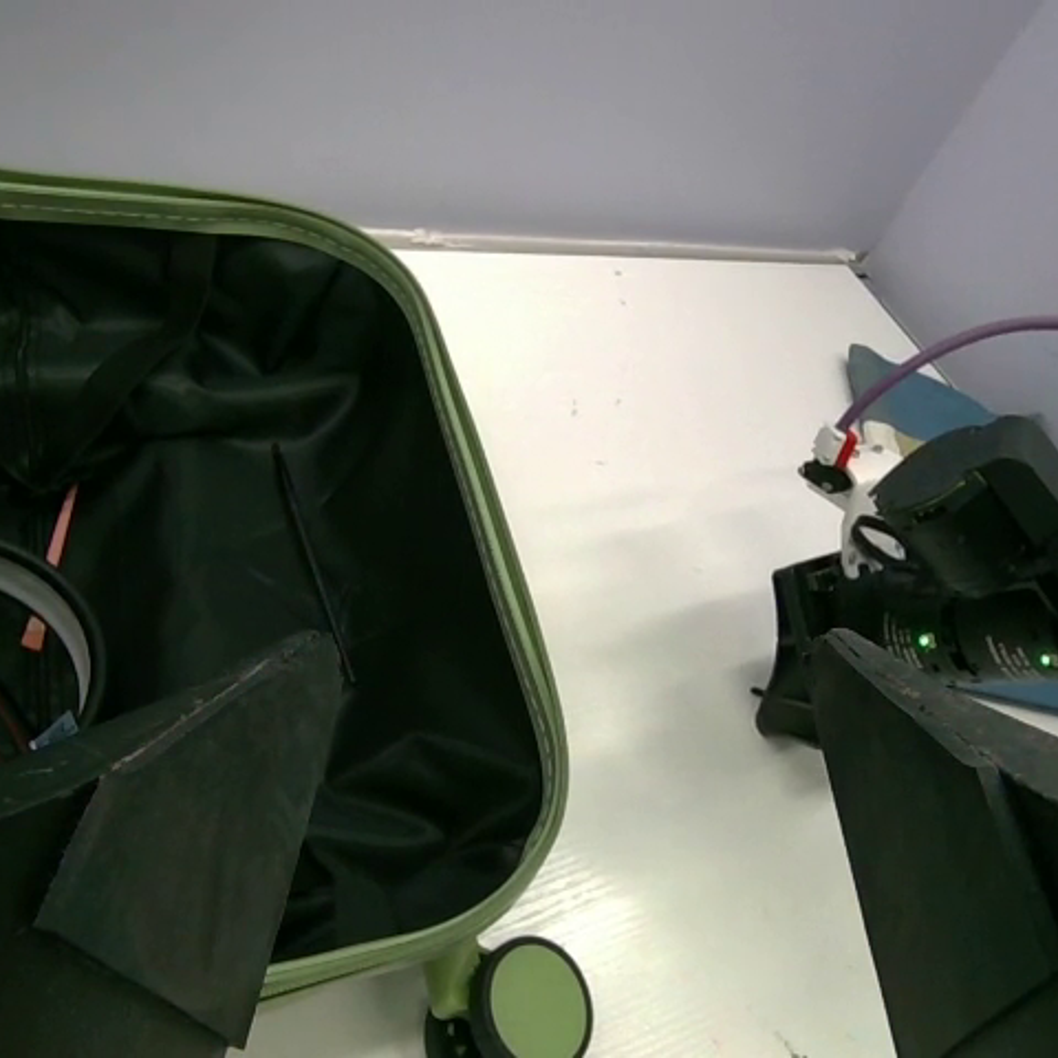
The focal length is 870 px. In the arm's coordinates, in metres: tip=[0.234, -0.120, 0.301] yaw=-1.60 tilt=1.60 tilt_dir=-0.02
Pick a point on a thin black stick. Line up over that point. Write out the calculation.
Thin black stick: at (278, 457)
Going straight down, the gripper lands at: (395, 941)
Offset right in the image ≈ -0.097 m
Offset up in the image ≈ 0.277 m
Image right, in the arm's axes = (cos(yaw), sin(yaw)) = (cos(-1.60), sin(-1.60)) = (-0.029, -1.000)
Image up, in the arm's axes = (-sin(yaw), cos(yaw)) = (1.000, -0.029)
Move = offset right × image right + offset up × image up = -0.097 × (-0.029, -1.000) + 0.277 × (1.000, -0.029) = (0.280, 0.089) m
New position = tip + move = (0.234, -0.120) + (0.280, 0.089) = (0.514, -0.031) m
Distance to move = √(0.280² + 0.089²) = 0.294 m
Lined up already (within 0.02 m)? 0.294 ≥ 0.02, so no
